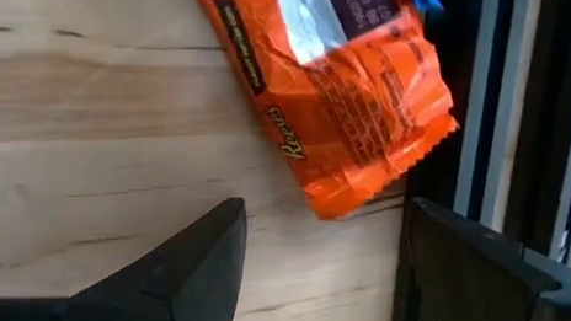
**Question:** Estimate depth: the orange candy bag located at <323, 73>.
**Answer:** 9.0 centimeters

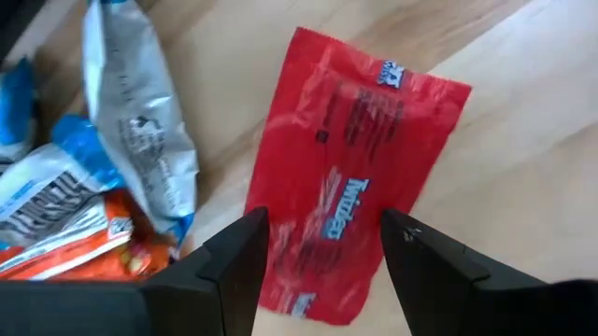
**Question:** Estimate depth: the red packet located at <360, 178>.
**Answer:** 10.2 centimeters

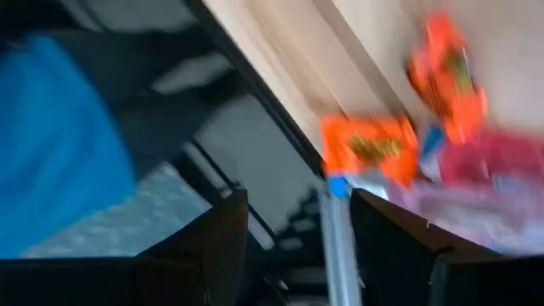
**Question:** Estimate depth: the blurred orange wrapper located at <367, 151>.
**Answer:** 21.7 centimeters

